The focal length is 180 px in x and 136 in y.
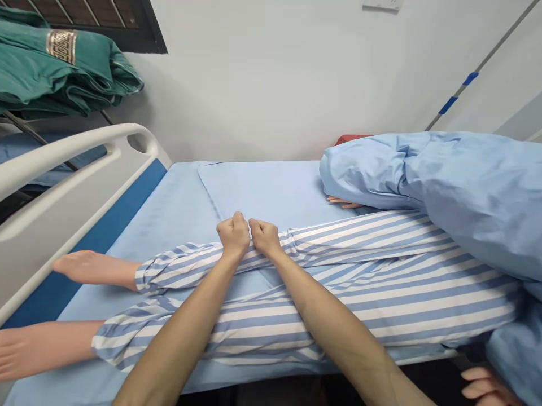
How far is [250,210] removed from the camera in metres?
0.609

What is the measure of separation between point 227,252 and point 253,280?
0.582 feet

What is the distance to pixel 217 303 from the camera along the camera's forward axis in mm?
275

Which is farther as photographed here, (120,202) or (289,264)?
(120,202)

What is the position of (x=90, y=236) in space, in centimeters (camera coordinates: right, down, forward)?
(-43.6, 10.7, 44.5)

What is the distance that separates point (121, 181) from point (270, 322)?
0.622 meters

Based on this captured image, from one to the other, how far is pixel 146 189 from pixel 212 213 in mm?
300

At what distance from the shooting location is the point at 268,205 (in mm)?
632

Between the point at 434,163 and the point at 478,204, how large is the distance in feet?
0.452

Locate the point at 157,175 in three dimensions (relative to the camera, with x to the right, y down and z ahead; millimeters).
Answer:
(-467, -153, 751)

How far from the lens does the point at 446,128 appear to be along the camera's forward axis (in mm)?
1110

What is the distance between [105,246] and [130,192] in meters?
0.224

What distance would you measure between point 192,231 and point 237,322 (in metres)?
0.338

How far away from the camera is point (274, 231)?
1.261 feet

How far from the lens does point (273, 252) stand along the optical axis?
355mm

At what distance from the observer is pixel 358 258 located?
1.457 feet

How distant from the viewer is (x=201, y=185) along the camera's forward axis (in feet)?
2.347

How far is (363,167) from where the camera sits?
484 mm

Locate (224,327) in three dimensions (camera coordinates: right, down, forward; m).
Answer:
(-0.077, 0.270, 0.292)
